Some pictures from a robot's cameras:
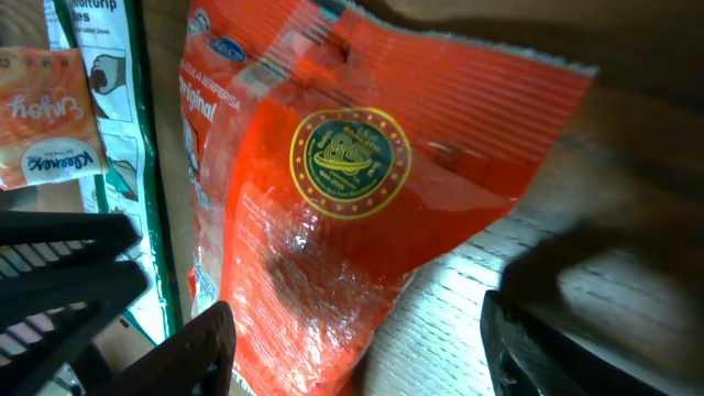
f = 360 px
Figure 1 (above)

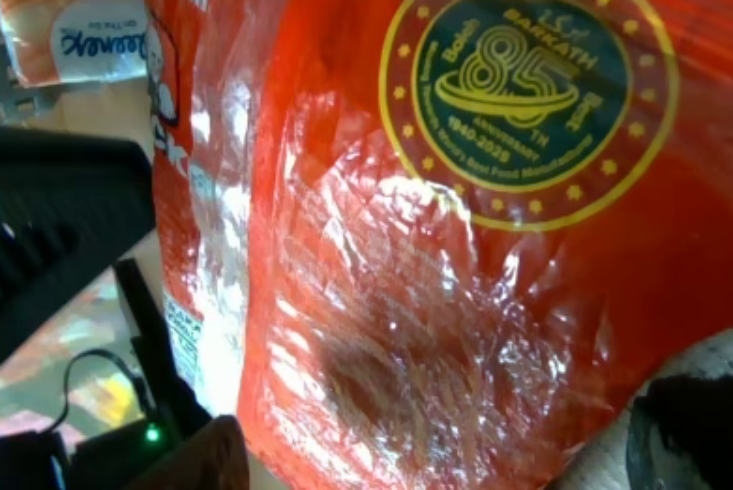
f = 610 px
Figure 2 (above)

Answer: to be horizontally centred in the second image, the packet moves left.
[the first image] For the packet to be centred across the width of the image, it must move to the right.
